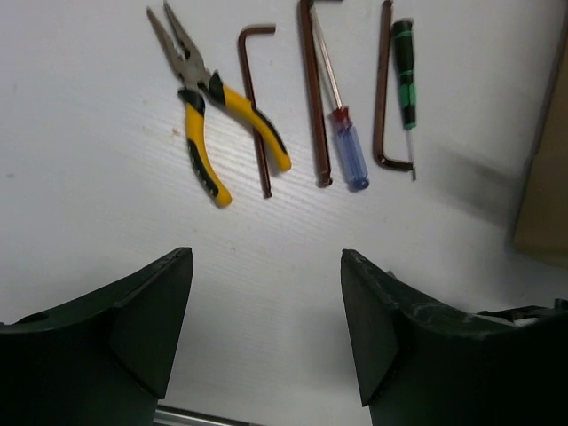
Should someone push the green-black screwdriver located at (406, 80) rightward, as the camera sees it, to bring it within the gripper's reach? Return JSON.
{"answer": "no"}
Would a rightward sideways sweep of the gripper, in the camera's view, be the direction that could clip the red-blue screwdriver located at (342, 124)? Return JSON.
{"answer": "yes"}
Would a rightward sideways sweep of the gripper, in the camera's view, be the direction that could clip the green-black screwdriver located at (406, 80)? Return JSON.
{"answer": "yes"}
